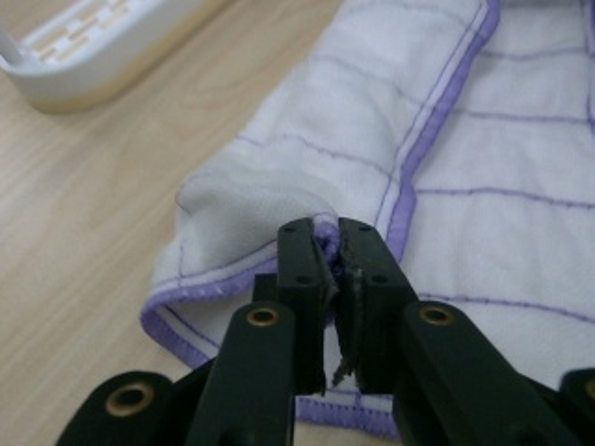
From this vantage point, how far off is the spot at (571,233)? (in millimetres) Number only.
146
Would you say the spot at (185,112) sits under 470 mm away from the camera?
yes
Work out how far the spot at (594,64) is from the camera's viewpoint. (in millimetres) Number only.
191
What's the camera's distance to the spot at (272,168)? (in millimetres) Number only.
142
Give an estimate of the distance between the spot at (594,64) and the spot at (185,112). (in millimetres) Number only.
196
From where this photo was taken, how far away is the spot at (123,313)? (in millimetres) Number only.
142
